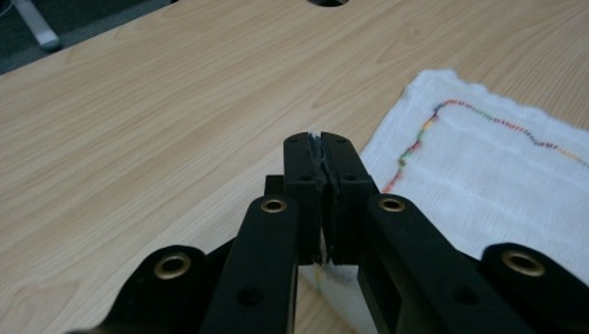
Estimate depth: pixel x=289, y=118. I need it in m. The depth is 0.209 meters.
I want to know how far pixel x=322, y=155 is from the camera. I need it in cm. Its depth is about 11.0 centimeters.
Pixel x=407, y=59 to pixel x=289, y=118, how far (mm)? It comes to 120 millimeters.
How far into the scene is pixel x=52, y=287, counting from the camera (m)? 0.146 meters, roughly.
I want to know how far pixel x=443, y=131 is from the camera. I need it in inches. 8.2 inches, roughly.
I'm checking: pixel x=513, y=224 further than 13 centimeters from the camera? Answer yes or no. yes
